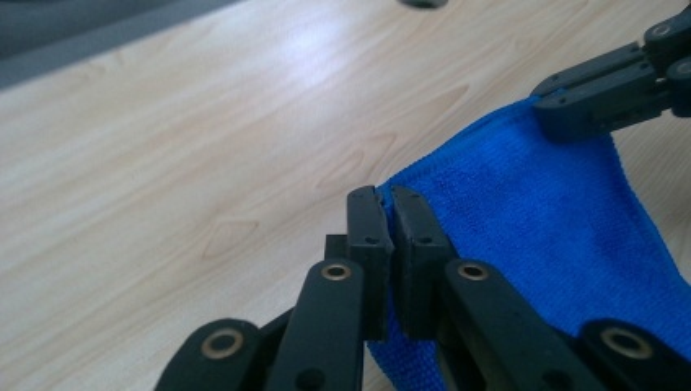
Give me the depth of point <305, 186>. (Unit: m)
0.198

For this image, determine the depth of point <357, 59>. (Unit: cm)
25.9

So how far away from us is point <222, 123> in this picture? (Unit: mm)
221

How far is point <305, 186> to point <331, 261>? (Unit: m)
0.124

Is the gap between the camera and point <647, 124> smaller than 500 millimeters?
yep

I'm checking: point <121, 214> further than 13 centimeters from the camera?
yep

